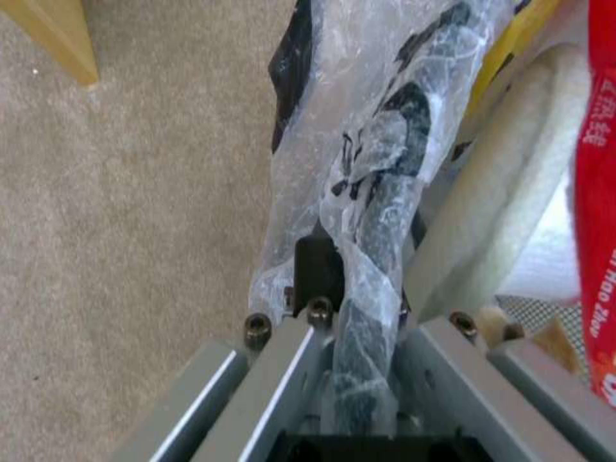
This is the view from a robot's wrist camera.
camera distance difference point (79,156) vs point (325,353) - 34.5 centimeters
point (126,353) depth estimate - 42.4 centimeters
depth reading for point (51,111) - 45.0 centimeters
3D dist point (51,111) to point (252,205) - 31.1 centimeters
line length point (79,156) to point (325,353) - 49.4 centimeters
